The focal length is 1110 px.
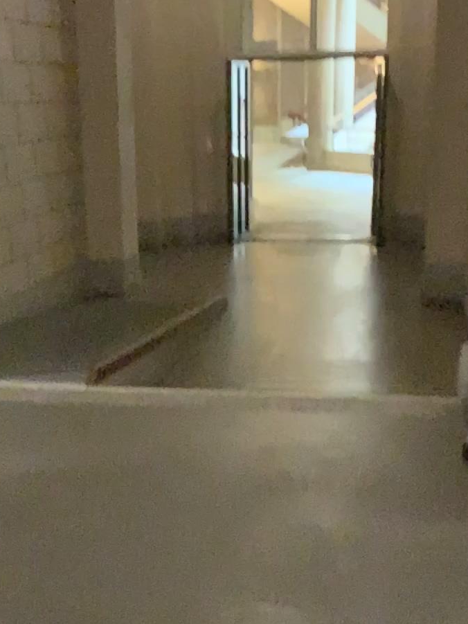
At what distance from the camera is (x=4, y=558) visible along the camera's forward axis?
3.54 m

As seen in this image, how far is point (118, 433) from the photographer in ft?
15.7

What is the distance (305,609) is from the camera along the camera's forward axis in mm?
3174

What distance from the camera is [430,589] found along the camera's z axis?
3304 millimetres

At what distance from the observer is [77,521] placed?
3855 mm

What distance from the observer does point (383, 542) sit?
3.66 metres

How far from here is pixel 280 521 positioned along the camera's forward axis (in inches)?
151

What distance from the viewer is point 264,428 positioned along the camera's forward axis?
483 centimetres

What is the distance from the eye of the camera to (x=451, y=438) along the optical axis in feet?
15.4
